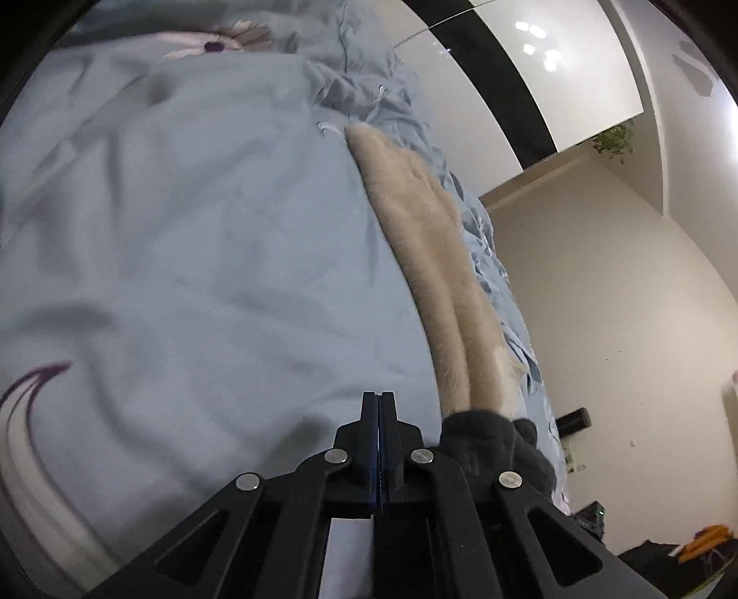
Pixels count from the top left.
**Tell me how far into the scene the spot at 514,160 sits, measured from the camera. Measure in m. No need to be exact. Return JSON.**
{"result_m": 1.36}

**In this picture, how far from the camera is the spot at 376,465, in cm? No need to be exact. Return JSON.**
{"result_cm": 8}

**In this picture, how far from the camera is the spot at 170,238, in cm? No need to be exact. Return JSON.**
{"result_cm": 10}

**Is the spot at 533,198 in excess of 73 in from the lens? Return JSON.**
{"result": true}

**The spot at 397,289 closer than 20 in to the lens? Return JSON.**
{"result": true}

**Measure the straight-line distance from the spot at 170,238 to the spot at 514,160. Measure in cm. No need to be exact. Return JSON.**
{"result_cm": 185}

